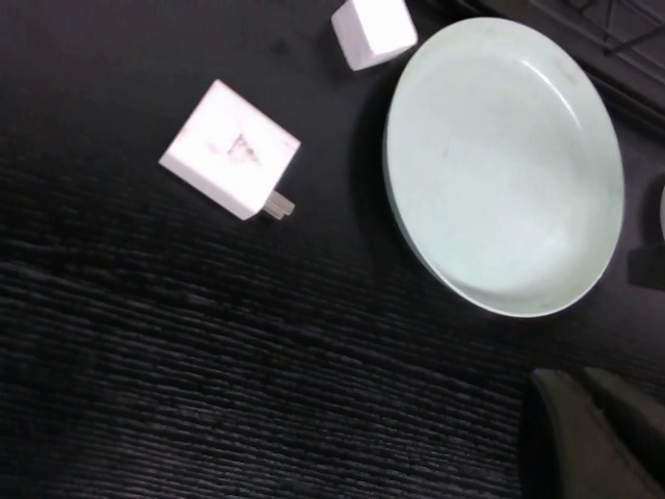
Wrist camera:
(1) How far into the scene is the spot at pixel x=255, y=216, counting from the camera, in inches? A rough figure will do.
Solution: 14 in
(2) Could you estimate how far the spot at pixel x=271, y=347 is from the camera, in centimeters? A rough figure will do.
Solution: 34 cm
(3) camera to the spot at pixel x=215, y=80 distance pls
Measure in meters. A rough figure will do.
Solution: 0.32 m
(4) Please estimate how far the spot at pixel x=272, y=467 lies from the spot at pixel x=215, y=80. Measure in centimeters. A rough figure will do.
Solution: 20 cm
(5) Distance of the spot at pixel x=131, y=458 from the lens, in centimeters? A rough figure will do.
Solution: 30 cm
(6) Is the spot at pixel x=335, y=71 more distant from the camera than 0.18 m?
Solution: Yes
